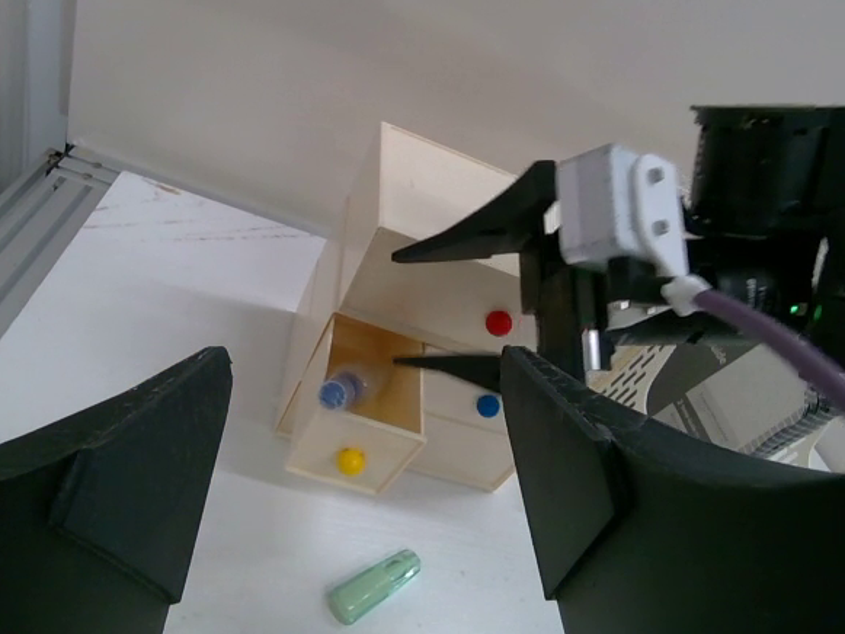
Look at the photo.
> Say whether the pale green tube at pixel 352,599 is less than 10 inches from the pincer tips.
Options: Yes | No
No
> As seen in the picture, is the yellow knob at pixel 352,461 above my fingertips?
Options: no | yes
no
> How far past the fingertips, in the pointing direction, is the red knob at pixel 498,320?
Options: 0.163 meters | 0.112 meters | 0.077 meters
0.163 meters
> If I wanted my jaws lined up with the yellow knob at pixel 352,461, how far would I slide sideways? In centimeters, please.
Left: 1.4 centimeters
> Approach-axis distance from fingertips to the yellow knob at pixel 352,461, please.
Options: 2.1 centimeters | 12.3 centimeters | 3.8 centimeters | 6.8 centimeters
6.8 centimeters
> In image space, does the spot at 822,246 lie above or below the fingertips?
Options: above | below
above
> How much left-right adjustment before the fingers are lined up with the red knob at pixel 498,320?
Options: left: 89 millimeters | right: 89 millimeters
right: 89 millimeters
